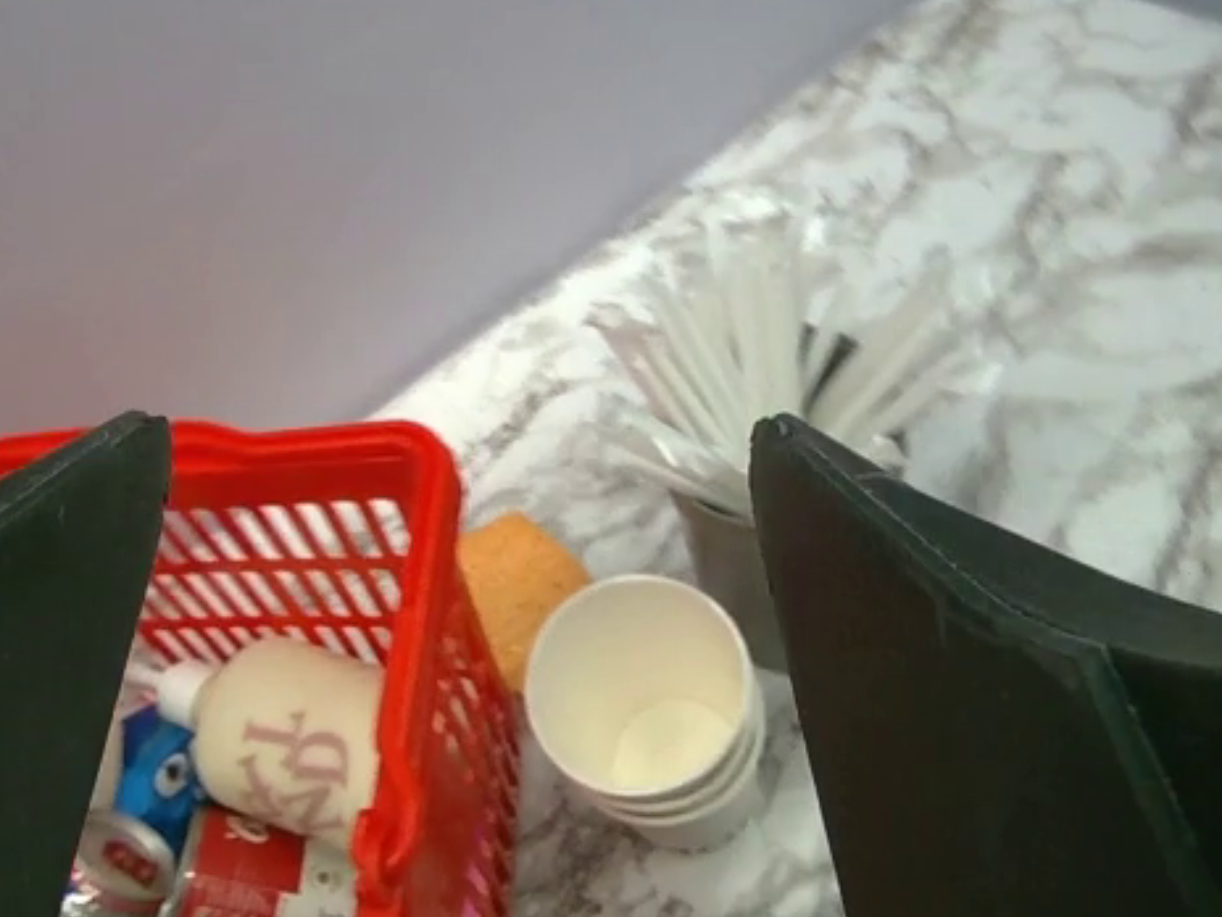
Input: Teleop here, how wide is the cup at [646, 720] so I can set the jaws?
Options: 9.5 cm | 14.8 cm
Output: 9.5 cm
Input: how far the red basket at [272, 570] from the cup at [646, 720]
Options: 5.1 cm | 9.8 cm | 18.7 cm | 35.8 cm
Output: 18.7 cm
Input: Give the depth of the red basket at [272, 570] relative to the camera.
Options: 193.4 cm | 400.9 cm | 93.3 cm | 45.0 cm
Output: 45.0 cm
